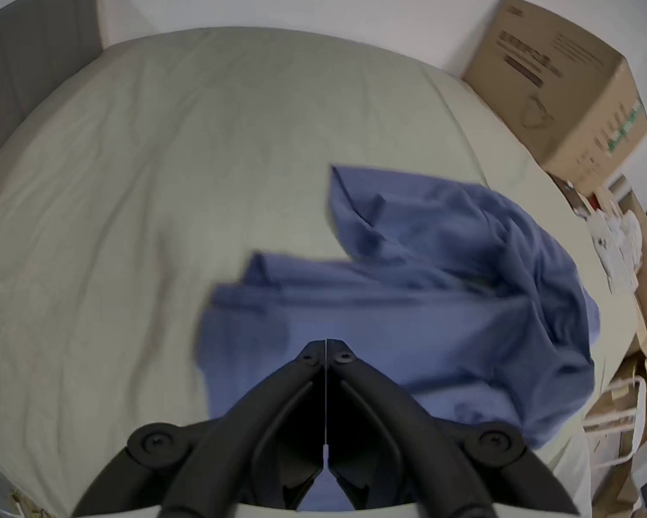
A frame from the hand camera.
Query: the depth at point (453,300)? No need to be exact.
Result: 209 mm
Query: Less than 100 mm between the lens and point (344,249)?
Result: no
Query: How far off is point (319,282) from point (331,173)? No need to be exact.
Result: 133 mm
Query: Looking at this photo, is point (110,202) or point (393,127) farther from where the picture was taken?
Result: point (393,127)
Query: Depth-wise, point (281,359) or point (319,282): which comes first?
Result: point (281,359)
Query: please estimate depth for point (331,173)
No need to be exact.
Result: 263 mm
Query: If I drew a straight line from point (281,359) to point (110,202), how long would it be? No need to be exact.
Result: 228 mm
Query: Between point (453,300) and point (344,249), how far is it? No need to be exact.
Result: 114 mm
